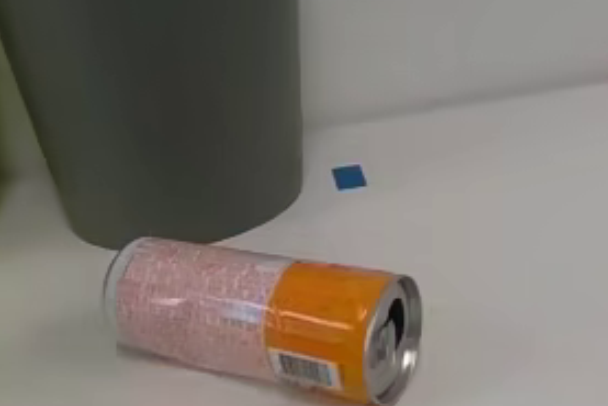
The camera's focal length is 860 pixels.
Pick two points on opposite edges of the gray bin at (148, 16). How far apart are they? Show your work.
Actual span ≈ 16.6 cm
Edges: (10, 59), (297, 7)
Span in pixels = √((297 − 10)² + (59 − 7)²) = 292 px
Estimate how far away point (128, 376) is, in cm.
39.9
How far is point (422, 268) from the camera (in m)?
0.44
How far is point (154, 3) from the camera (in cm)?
43.3
